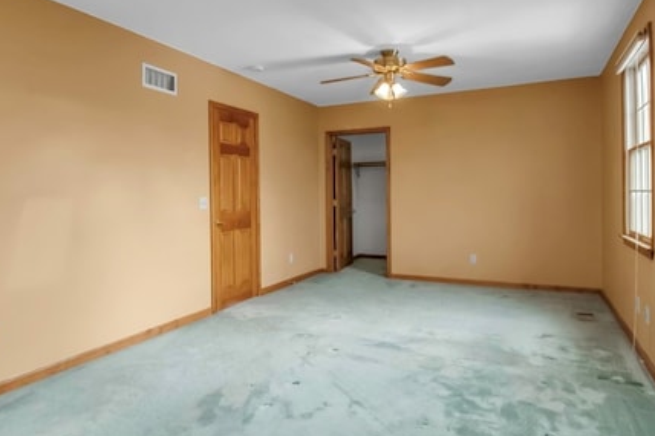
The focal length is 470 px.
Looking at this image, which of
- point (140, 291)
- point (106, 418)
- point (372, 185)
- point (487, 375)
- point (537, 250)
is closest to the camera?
point (106, 418)

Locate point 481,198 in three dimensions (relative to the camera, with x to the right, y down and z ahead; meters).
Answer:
(1.93, -0.26, 6.16)

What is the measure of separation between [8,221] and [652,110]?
407 centimetres

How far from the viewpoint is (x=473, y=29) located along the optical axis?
385 centimetres

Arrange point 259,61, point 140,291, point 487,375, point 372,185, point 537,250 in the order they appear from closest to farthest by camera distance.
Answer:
point 487,375, point 140,291, point 259,61, point 537,250, point 372,185

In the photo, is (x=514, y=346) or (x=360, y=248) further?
(x=360, y=248)

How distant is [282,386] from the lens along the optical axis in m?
2.90

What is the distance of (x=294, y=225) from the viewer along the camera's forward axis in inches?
245

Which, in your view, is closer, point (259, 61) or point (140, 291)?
point (140, 291)

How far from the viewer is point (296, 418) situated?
2497mm

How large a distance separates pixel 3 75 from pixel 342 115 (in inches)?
184

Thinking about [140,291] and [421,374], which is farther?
[140,291]

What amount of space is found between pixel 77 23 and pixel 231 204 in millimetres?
2313

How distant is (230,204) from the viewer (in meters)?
4.90

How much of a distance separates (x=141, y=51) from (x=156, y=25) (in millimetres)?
320

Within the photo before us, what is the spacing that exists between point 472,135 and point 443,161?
476 mm

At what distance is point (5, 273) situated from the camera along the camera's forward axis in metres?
2.68

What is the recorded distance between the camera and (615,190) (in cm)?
466

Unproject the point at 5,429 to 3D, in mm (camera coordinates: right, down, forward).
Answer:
(-1664, 1090, 2270)

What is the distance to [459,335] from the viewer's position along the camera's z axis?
4020 mm

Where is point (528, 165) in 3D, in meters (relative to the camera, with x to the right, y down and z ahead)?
(2.41, -0.64, 5.92)

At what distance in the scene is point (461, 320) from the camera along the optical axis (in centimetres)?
450

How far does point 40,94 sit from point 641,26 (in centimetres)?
412
